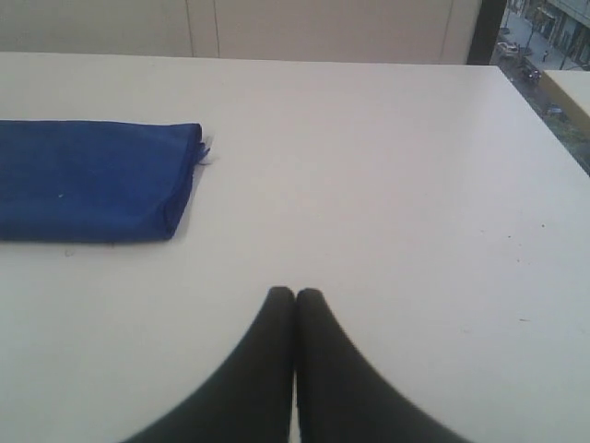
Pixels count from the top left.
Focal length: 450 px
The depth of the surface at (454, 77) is 644 millimeters.
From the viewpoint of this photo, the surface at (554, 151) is 483 millimeters away.
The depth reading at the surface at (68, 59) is 689 millimeters.
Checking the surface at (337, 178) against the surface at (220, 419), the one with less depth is the surface at (220, 419).
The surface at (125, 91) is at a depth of 598 millimeters.
